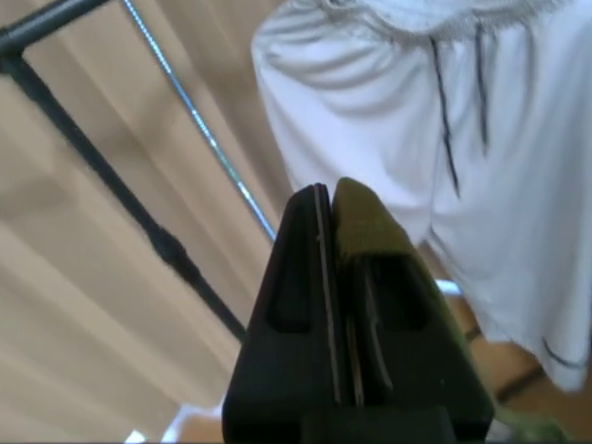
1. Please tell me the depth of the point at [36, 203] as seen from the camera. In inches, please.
29 in
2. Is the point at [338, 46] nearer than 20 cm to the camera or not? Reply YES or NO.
NO
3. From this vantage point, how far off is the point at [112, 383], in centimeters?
110 cm
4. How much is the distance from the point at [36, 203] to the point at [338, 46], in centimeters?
57 cm
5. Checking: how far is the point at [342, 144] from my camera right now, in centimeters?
61 cm
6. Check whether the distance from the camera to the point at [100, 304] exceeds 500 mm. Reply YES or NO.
YES
